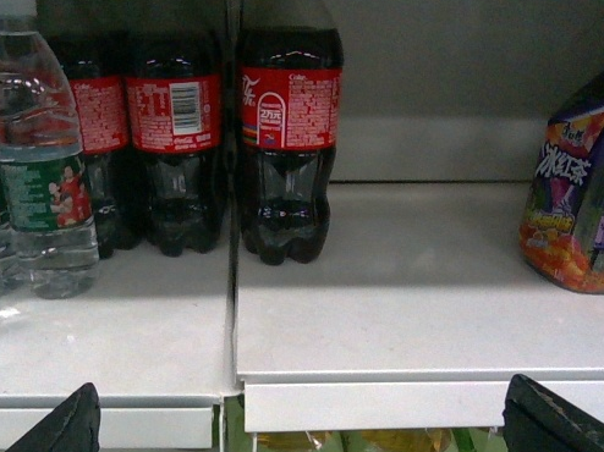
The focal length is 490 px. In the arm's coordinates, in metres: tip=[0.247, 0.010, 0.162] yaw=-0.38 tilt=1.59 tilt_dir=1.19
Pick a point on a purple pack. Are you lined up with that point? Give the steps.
Purple pack: at (587, 189)
Where the gripper would land, going straight down: below the picture
Offset right in the picture ≈ 0.235 m
Offset up in the picture ≈ 0.279 m
Picture right, in the arm's axes = (cos(yaw), sin(yaw)) = (cos(-0.38), sin(-0.38)) = (0.929, -0.371)
Picture up, in the arm's axes = (-sin(yaw), cos(yaw)) = (0.371, 0.929)
Move = offset right × picture right + offset up × picture up = 0.235 × (0.929, -0.371) + 0.279 × (0.371, 0.929) = (0.322, 0.172) m
Target = tip + move = (0.247, 0.010) + (0.322, 0.172) = (0.569, 0.182) m
Distance to move = √(0.322² + 0.172²) = 0.365 m
Lined up (within 0.02 m)? 0.365 ≥ 0.02, so no
